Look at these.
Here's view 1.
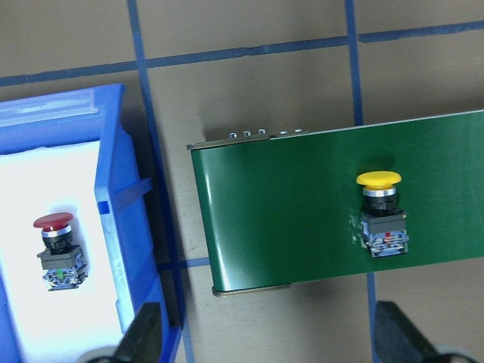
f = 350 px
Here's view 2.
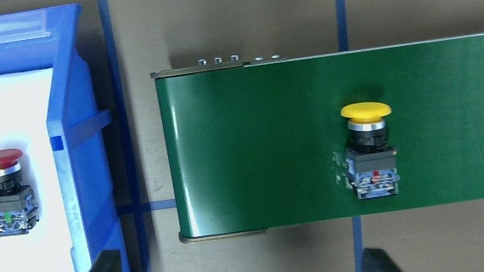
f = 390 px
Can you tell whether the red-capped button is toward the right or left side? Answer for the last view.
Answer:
Left.
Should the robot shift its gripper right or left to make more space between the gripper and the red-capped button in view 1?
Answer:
Right.
